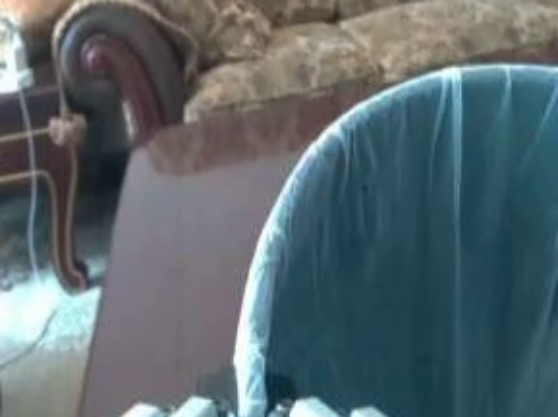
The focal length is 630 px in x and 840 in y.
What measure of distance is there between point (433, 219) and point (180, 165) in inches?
35.43

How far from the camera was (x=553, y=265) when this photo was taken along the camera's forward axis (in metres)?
0.25

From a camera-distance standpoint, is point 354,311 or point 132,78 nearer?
point 354,311

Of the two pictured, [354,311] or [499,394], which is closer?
[354,311]

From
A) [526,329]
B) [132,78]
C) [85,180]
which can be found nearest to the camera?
[526,329]

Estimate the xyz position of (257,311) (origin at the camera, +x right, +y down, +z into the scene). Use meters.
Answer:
(-0.007, 0.023, 0.187)

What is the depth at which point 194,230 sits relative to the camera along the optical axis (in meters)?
0.89

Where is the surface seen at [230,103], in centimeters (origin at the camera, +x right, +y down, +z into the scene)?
(-13.6, -21.6, 169.6)

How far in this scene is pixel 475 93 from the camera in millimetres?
238

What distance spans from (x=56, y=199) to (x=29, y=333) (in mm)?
305

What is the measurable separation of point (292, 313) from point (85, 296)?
179.0cm

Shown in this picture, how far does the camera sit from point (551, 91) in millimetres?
241

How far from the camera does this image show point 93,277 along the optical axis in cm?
193.4

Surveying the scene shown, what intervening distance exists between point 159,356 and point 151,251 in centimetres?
20.7

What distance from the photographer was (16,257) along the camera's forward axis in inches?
81.47

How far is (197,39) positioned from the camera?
5.982 ft

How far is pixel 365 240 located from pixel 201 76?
162.0cm

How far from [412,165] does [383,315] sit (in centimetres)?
4.4

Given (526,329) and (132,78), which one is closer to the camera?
(526,329)

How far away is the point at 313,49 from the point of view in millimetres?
1814

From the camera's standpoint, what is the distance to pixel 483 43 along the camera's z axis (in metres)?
1.75

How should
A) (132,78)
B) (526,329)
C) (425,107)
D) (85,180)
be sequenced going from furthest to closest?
(85,180)
(132,78)
(526,329)
(425,107)

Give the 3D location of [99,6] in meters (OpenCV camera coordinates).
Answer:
(-0.485, -0.409, 1.636)
